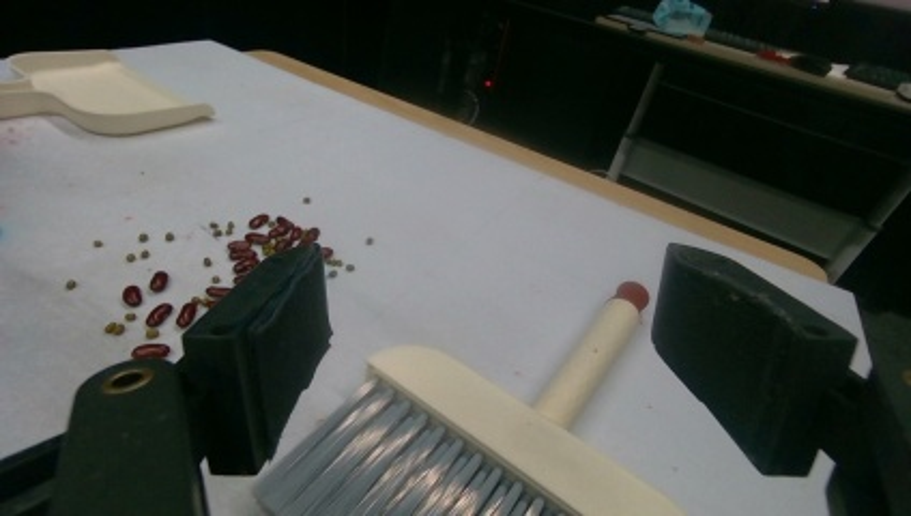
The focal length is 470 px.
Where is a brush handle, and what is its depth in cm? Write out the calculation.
Position in the image: (574, 383)
Opposite edges: (580, 343), (610, 363)
Size in pixels = √((610 − 580)² + (363 − 343)²) = 36 px
Physical size ≈ 2.0 cm
Depth = focal length × physical size / size in pixels = 470 × 2.0 / 36 = 26.1 cm
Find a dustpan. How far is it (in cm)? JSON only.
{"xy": [78, 84], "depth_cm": 44.8}
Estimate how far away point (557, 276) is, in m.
0.337
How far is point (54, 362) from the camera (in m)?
0.210
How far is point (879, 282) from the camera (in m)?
1.477
